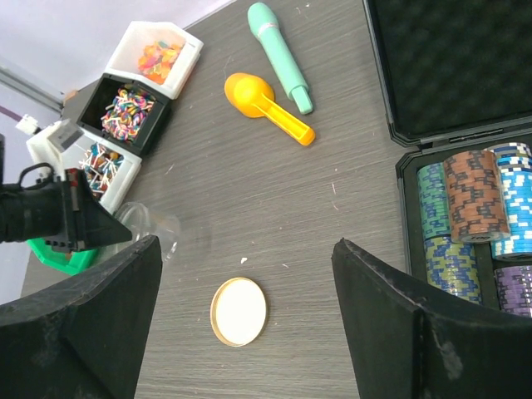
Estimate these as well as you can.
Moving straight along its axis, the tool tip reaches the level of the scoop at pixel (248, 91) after 0.39 metres.
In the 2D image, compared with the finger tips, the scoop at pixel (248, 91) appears higher.
